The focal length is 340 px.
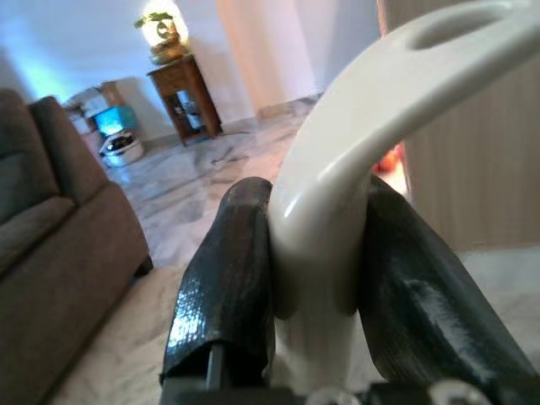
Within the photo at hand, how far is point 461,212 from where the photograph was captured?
3.217 feet

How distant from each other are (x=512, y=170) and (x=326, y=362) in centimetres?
100.9

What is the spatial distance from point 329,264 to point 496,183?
103.1 cm

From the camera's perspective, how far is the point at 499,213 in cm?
95.1

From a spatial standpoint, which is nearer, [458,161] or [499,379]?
[499,379]

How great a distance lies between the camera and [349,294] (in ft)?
0.241

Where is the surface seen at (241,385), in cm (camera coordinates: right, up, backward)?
(-0.7, -4.8, -8.7)

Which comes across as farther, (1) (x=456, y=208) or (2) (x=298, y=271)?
(1) (x=456, y=208)

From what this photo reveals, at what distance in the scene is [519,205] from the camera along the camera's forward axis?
0.926 meters

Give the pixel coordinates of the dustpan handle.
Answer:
[337,211]

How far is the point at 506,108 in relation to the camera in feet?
2.676

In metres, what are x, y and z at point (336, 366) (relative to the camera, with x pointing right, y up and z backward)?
(0.018, -0.047, -0.095)

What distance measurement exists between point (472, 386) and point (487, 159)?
0.963 meters

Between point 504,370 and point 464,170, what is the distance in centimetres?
96.2

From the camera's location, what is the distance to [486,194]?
0.931 metres

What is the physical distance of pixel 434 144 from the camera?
89.4 centimetres

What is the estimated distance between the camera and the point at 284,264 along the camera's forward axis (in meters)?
0.070

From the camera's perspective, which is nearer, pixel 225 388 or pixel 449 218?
pixel 225 388
